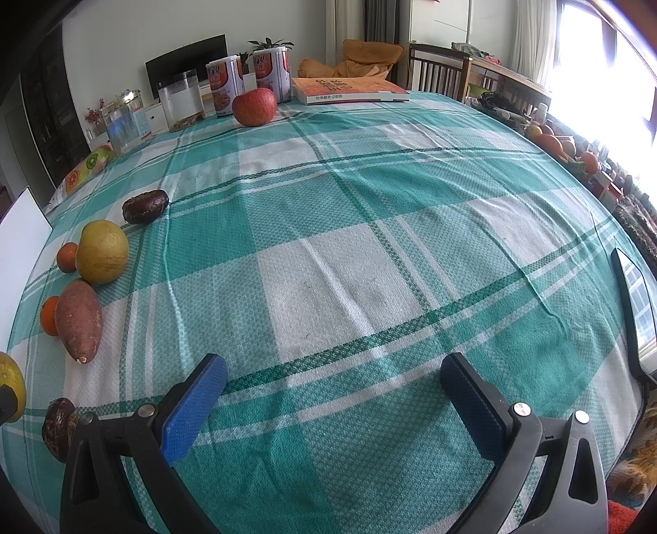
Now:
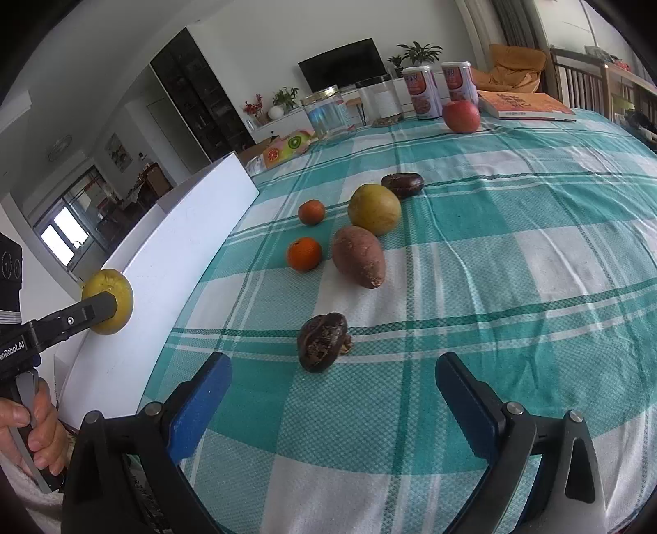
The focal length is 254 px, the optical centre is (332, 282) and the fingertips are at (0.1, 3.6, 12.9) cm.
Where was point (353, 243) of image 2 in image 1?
[60, 311]
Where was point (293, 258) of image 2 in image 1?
[44, 323]
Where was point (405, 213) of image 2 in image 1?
[140, 246]
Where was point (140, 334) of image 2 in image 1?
out of view
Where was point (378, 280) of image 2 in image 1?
[82, 356]
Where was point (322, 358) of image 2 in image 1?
[57, 453]
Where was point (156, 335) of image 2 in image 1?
out of view
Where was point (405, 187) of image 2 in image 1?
[139, 213]
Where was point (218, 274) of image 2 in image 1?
[15, 340]
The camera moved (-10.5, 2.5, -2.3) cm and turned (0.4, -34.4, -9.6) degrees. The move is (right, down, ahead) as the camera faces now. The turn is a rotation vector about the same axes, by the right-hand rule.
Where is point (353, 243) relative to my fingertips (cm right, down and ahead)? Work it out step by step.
Same point in image 1: (60, 311)
Lens distortion: too large to triangulate
Depth ≈ 18.8 cm
Right of the camera = (x − centre x) × depth ÷ focal length = (353 − 332) × 18.8 ÷ 254 = 1.6 cm
Down from the camera = (y − centre y) × depth ÷ focal length = (243 − 282) × 18.8 ÷ 254 = -2.9 cm
Offset = (right, down, depth) − fingertips = (1.6, -2.9, 18.8) − (0.1, 3.6, 12.9) = (1.5, -6.5, 5.9) cm
Would the fingertips close on that exact spot? no
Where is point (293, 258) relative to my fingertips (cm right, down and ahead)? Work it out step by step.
Same point in image 1: (44, 323)
Lens distortion: too large to triangulate
Depth ≈ 23.5 cm
Right of the camera = (x − centre x) × depth ÷ focal length = (293 − 332) × 23.5 ÷ 254 = -3.6 cm
Down from the camera = (y − centre y) × depth ÷ focal length = (258 − 282) × 23.5 ÷ 254 = -2.2 cm
Offset = (right, down, depth) − fingertips = (-3.6, -2.2, 23.5) − (0.1, 3.6, 12.9) = (-3.7, -5.8, 10.6) cm
Would the fingertips close on that exact spot? no
